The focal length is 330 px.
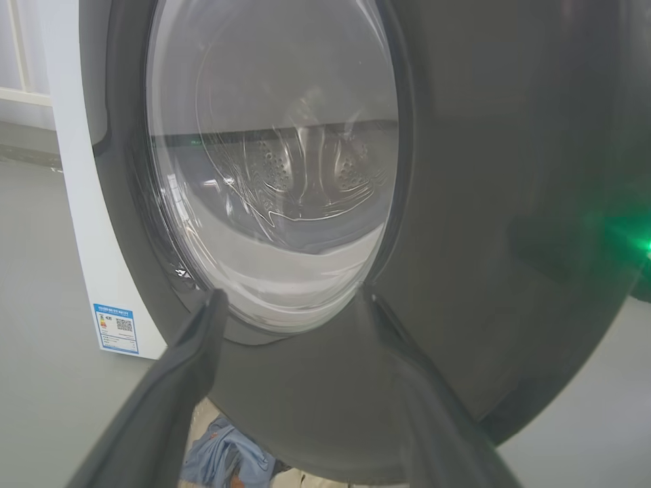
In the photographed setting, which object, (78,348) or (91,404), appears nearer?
(91,404)

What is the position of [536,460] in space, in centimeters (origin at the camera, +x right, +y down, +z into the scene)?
(39.4, 40.5, 61.1)

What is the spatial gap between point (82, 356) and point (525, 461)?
852 millimetres

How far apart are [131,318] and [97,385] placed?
14.4 centimetres

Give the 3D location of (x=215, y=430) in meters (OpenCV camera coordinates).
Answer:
(-0.164, 0.280, 0.473)

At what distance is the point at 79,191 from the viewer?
426mm

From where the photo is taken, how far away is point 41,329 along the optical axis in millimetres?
611

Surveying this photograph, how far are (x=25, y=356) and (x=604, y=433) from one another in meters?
1.174

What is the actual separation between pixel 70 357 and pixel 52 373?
0.127 feet

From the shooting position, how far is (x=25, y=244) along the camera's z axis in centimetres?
82.1

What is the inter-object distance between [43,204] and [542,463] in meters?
1.464

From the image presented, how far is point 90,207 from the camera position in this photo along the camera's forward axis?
17.16 inches

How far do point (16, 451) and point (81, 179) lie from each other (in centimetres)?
41.1

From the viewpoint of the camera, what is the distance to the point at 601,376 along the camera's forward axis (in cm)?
86.5

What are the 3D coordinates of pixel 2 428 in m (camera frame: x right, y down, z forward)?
(-0.494, 0.281, 0.442)

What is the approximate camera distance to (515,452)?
620 mm

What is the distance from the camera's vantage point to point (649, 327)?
1146mm

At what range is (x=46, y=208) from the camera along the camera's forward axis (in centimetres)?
97.8

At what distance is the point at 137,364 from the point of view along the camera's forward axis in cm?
59.2
